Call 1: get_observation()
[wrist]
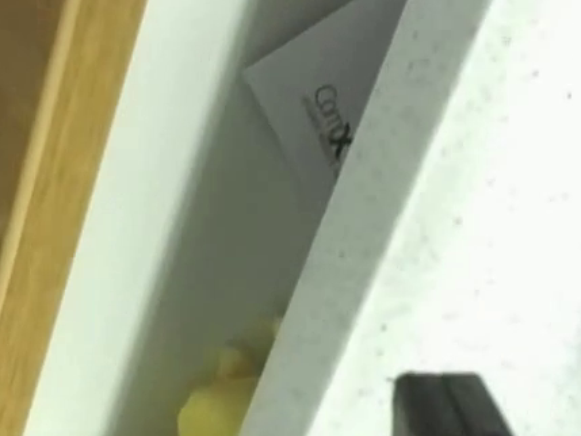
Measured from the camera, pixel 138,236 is three hundred ninety-one millimetres away.
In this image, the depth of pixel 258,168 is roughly four hundred three millimetres.
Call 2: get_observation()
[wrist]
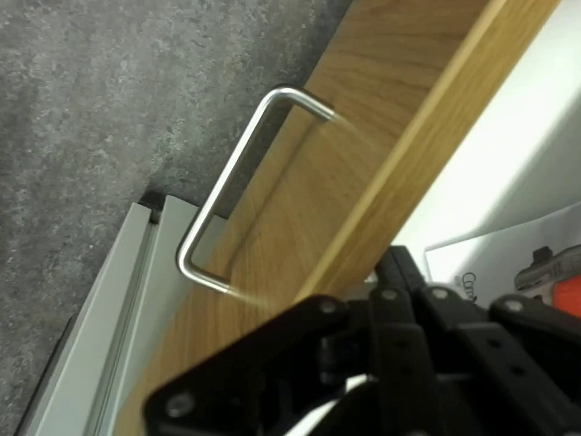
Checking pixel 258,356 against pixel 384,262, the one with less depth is pixel 258,356.
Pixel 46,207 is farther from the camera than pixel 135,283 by three hundred thirty-six millimetres.
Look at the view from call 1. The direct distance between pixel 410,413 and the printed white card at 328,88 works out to two hundred sixty-one millimetres.
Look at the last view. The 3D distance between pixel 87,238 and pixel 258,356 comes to one thousand thirty-eight millimetres.
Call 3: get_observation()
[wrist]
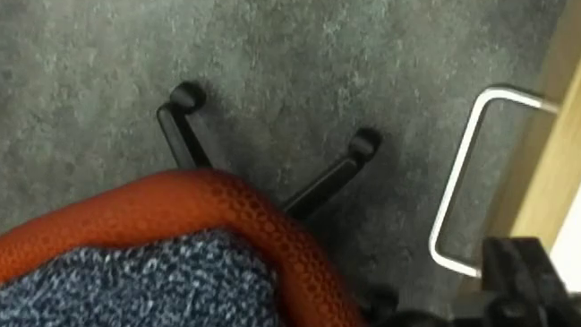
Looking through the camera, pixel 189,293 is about seven hundred twenty-nine millimetres away.
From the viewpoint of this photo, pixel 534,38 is one thousand thirty-eight millimetres away.
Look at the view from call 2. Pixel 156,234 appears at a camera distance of eight hundred twenty millimetres.
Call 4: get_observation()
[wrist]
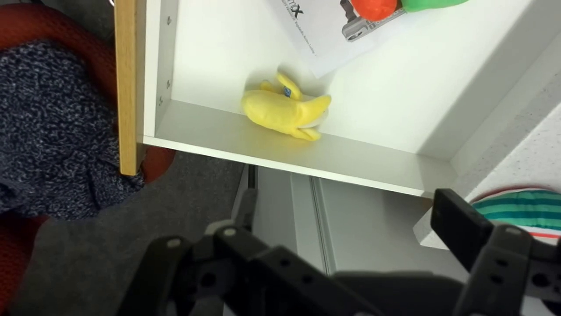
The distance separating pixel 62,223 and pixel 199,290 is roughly two thousand forty-seven millimetres.
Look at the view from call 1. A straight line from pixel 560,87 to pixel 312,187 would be one hundred seventy-eight millimetres long.
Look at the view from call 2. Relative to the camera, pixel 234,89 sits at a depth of nine hundred forty-eight millimetres.
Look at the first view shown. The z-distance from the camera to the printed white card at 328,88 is three hundred ninety-nine millimetres.
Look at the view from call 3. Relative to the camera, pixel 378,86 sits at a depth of one thousand one hundred seventy-one millimetres.
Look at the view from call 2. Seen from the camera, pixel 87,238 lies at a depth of one thousand thirty-two millimetres.
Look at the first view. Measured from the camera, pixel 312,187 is four hundred fifteen millimetres away.
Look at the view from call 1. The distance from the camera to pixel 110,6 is two hundred twenty-six millimetres.
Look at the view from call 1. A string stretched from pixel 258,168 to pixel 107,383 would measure one hundred eleven millimetres.
